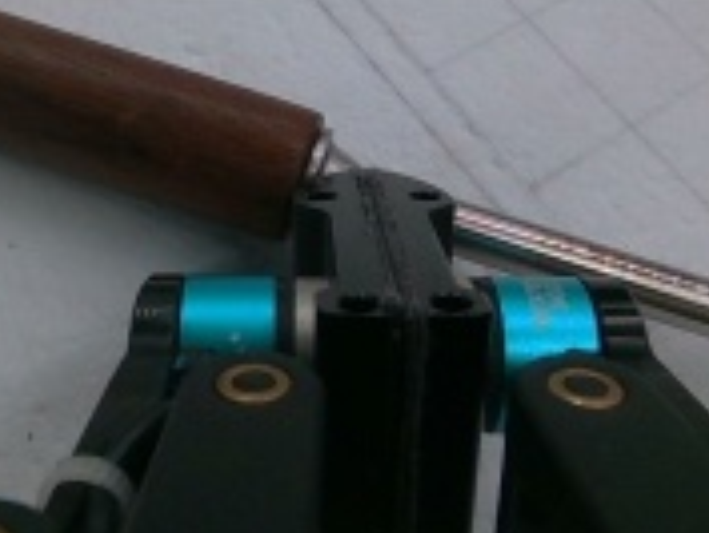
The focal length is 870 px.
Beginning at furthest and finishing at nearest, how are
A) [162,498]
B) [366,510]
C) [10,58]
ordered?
[10,58], [366,510], [162,498]

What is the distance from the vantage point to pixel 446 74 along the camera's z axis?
13.0 centimetres

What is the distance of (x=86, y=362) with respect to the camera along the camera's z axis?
106 mm

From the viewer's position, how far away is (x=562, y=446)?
6.4 cm

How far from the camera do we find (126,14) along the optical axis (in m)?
0.13

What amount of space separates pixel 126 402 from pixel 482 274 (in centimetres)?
4.7

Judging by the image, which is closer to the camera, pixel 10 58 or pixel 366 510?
pixel 366 510

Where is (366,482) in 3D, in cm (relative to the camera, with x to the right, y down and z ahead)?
(0.1, 1.9, 7.8)

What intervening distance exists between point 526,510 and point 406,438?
0.01 metres

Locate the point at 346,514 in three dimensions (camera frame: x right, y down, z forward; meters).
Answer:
(-0.001, 0.022, 0.079)

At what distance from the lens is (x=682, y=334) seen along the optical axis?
107 millimetres

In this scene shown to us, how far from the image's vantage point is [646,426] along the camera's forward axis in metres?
0.07

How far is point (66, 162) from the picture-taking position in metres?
0.11

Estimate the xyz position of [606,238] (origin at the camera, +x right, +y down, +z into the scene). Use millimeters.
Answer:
(34, -4, 122)

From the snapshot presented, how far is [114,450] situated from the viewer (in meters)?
0.07

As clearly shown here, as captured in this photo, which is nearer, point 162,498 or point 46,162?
point 162,498

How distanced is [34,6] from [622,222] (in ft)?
0.30

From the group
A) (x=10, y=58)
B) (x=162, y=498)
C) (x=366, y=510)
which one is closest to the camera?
(x=162, y=498)

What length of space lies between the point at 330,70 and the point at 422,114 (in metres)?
0.01

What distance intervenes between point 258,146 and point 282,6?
1.82 inches

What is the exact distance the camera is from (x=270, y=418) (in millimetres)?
65

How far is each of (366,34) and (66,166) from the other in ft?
0.16

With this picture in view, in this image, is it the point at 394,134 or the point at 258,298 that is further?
the point at 394,134
